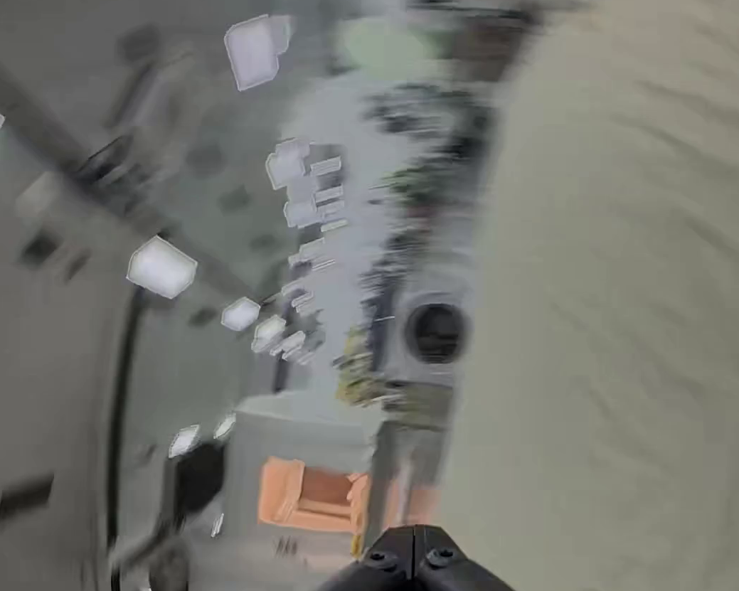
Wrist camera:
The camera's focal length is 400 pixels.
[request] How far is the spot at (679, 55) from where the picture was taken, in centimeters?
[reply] 31.0 centimeters
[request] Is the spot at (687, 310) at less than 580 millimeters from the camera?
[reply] yep
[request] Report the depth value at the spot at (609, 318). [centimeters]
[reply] 41.2 centimeters
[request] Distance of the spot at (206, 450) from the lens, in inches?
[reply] 233.7 inches
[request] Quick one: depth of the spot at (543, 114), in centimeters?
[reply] 73.9 centimeters
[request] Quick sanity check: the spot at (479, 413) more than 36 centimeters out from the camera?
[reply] yep
